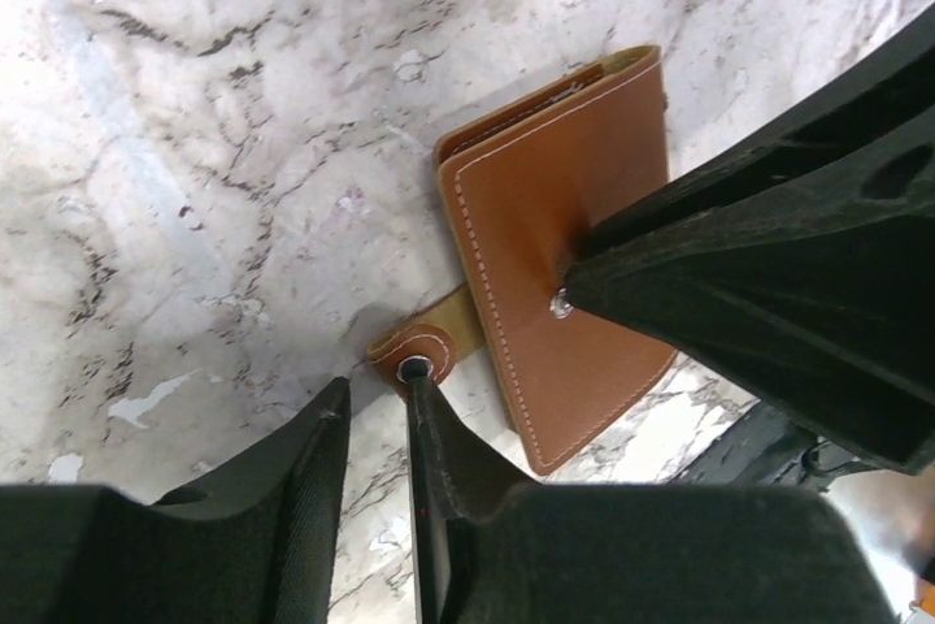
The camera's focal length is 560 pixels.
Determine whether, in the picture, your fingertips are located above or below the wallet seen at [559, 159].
Below
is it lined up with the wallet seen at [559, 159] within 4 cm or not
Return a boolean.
False
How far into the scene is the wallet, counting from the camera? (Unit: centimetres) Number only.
14.3
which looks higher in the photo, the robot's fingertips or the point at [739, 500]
The robot's fingertips
